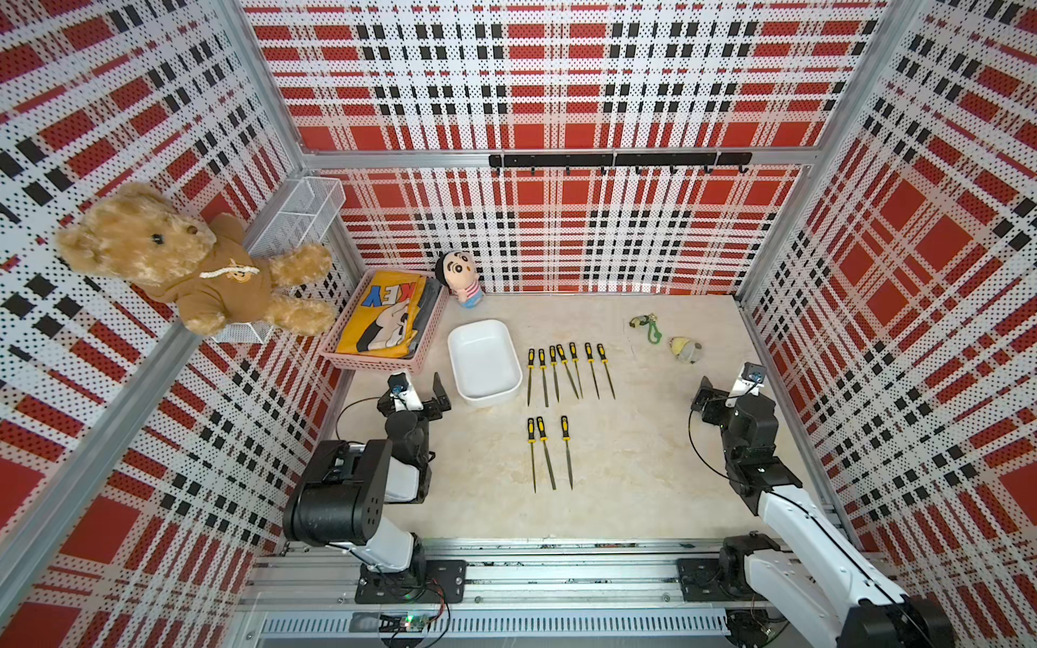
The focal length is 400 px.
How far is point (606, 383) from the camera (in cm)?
104.3
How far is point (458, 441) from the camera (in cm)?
93.2
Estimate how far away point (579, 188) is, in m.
1.007
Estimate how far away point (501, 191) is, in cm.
101.5
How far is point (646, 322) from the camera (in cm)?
115.5
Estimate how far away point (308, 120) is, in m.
0.865
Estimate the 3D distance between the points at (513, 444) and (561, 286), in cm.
56.6
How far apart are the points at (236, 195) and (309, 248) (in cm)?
22.1
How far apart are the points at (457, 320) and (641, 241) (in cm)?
59.2
